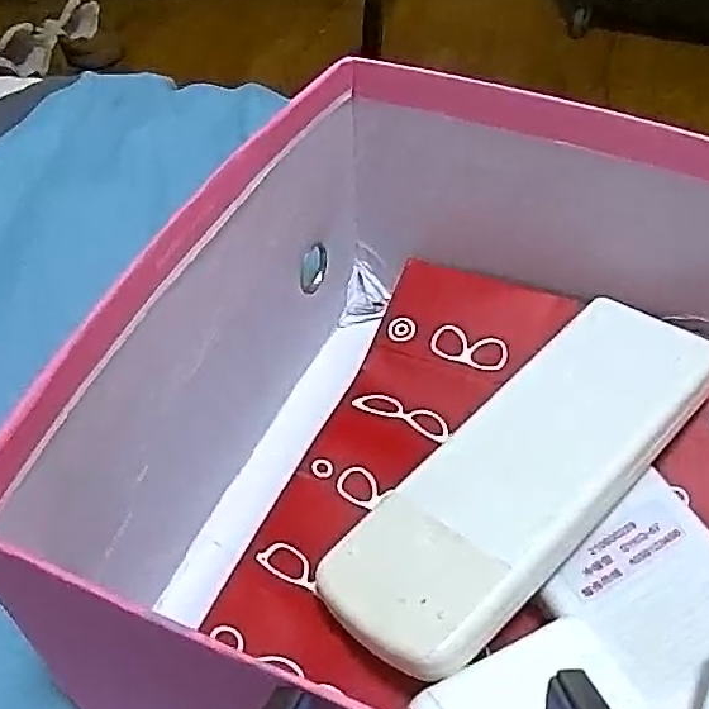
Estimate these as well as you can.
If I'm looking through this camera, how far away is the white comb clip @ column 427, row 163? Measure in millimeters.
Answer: I'd need a view that shows the white comb clip, and this one doesn't.
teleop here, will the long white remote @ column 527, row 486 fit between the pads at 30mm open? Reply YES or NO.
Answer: NO
